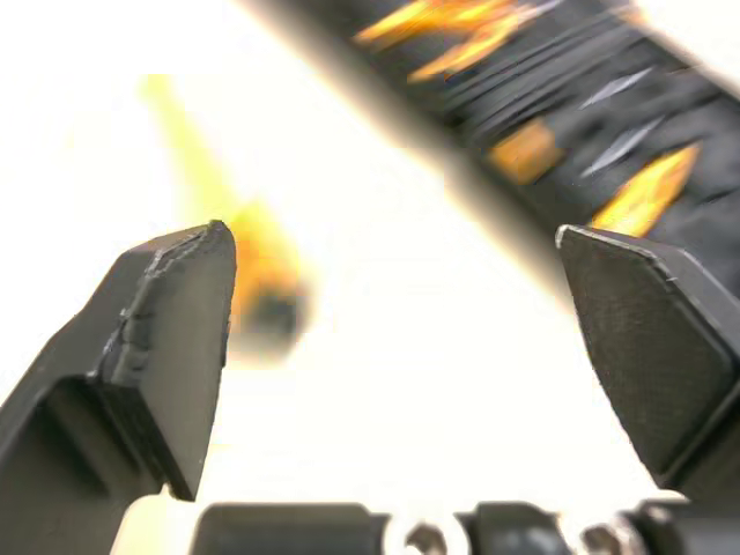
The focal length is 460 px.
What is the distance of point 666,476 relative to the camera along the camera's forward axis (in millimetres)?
66

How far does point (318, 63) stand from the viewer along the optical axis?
26.7 cm

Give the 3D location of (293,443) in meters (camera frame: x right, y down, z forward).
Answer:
(-0.024, 0.050, 0.138)

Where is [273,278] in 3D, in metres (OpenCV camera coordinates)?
(-0.037, 0.000, 0.173)

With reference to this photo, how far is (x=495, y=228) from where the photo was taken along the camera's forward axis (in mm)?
207

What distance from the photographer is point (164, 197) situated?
0.611ft

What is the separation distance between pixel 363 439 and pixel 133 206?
0.417 feet

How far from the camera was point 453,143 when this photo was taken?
0.230m

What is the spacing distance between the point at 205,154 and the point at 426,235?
10.7cm

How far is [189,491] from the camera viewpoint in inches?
2.63

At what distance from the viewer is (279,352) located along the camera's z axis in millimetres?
155

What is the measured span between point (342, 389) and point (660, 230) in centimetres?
18.0

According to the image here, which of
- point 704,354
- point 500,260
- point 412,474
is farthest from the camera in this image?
point 500,260

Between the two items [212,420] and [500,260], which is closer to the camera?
[212,420]

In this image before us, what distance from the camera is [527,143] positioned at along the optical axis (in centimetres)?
23.5

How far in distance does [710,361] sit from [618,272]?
0.074 ft

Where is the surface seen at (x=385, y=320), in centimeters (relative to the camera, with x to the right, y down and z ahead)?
(0.6, 1.7, 17.4)

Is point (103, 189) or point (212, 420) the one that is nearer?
point (212, 420)

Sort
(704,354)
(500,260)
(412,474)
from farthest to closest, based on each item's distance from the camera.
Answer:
(500,260) > (412,474) > (704,354)

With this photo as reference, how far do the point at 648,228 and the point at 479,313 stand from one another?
10.7 cm

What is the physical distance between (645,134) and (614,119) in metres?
0.020

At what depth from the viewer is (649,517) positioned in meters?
0.052

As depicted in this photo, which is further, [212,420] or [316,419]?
[316,419]
